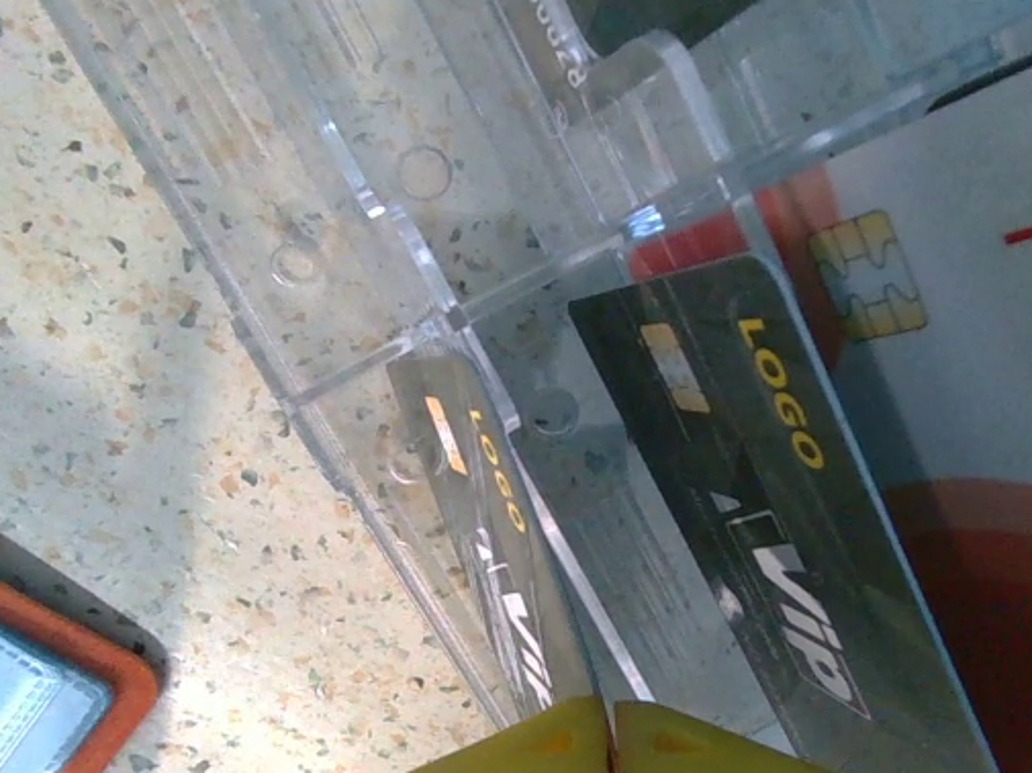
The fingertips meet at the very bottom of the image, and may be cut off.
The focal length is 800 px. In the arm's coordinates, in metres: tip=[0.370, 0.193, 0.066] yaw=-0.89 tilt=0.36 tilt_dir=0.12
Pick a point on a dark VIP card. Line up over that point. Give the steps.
Dark VIP card: at (479, 532)
Spot straight below the gripper: (555, 595)
Offset right in the image ≈ -0.012 m
Offset up in the image ≈ 0.014 m
Image right, in the arm's axes = (cos(yaw), sin(yaw)) = (cos(-0.89), sin(-0.89)) = (0.629, -0.777)
Image up, in the arm's axes = (-sin(yaw), cos(yaw)) = (0.777, 0.629)
Move = offset right × image right + offset up × image up = -0.012 × (0.629, -0.777) + 0.014 × (0.777, 0.629) = (0.003, 0.018) m
Goal = tip + move = (0.370, 0.193) + (0.003, 0.018) = (0.373, 0.211) m
Length of the move = √(0.003² + 0.018²) = 0.018 m
Lined up before the move (within 0.02 m)? 0.018 < 0.02, so yes
